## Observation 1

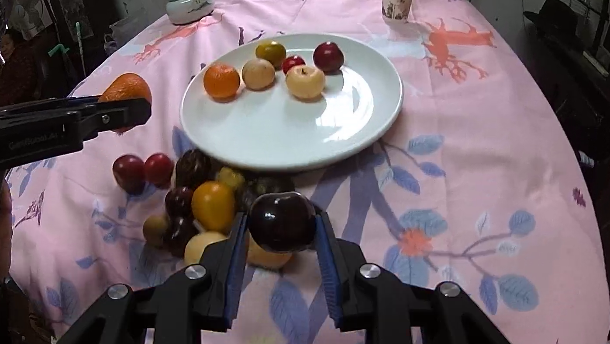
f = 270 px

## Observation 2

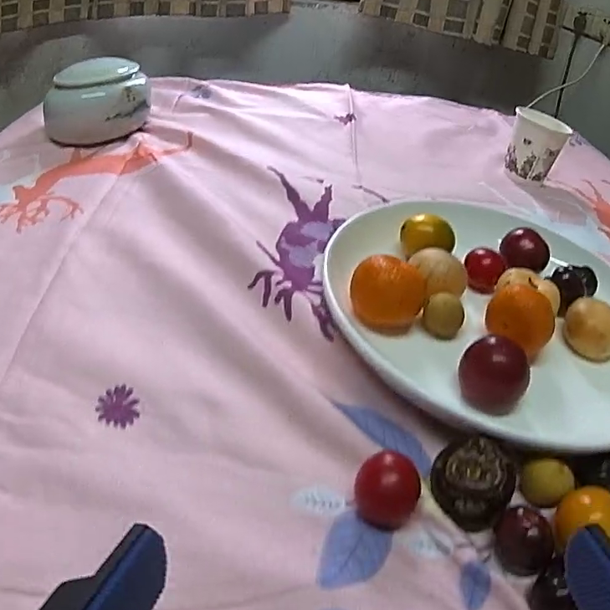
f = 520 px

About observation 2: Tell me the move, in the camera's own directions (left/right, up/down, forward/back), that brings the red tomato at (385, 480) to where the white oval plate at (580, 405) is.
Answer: Right 126 millimeters, then up 28 millimeters, then forward 84 millimeters.
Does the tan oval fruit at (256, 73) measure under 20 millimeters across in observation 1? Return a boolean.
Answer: False
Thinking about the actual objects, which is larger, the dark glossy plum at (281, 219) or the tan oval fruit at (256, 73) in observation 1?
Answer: The tan oval fruit.
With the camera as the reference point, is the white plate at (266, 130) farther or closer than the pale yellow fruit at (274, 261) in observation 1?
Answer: Farther.
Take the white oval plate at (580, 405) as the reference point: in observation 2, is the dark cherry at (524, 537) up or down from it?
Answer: Down.
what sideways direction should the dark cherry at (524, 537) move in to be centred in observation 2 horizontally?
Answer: Left.
